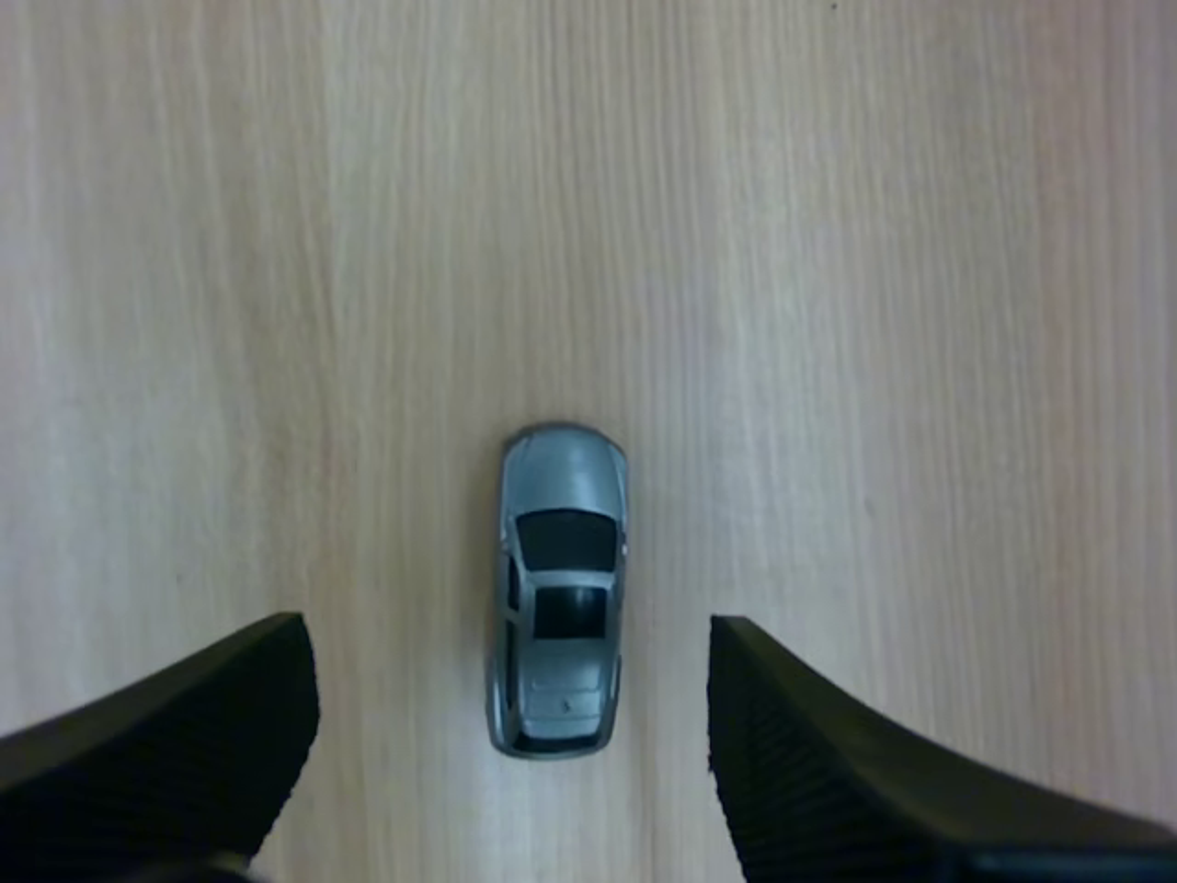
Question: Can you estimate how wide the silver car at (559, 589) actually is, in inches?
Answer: 0.9 inches

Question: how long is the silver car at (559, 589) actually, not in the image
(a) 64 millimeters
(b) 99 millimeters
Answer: a

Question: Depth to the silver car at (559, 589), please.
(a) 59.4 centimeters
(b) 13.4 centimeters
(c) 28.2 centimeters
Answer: b

